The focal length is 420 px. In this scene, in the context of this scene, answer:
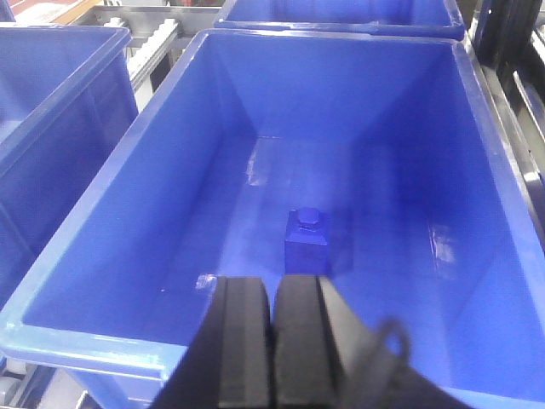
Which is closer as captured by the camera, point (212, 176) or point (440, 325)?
point (440, 325)

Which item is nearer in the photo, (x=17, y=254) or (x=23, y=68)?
(x=17, y=254)

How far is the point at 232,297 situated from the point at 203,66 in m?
0.512

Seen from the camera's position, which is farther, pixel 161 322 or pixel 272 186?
pixel 272 186

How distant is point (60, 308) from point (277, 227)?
11.15 inches

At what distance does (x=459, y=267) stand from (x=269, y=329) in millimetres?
381

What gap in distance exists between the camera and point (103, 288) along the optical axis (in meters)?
0.365

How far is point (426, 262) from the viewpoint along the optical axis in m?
0.494

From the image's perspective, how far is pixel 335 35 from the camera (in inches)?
22.35

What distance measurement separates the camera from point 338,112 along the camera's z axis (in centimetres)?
62.9

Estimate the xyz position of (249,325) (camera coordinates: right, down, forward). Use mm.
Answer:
(-5, 29, 90)

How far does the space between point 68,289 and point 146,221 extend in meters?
0.126

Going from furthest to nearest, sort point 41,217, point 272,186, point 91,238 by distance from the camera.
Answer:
point 272,186, point 41,217, point 91,238

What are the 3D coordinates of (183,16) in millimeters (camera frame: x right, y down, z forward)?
(-227, -435, 1069)

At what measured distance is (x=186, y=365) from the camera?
0.078m

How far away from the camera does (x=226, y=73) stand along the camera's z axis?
0.618 metres

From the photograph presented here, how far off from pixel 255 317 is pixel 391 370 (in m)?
0.031

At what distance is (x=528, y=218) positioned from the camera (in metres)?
0.325

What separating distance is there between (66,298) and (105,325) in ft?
0.217

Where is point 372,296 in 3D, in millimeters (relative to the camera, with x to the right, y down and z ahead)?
(108, 116, 463)

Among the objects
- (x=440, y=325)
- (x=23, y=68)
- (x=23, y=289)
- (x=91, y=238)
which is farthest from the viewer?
(x=23, y=68)

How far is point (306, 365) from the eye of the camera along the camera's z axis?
0.079m

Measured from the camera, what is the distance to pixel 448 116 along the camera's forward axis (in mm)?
512
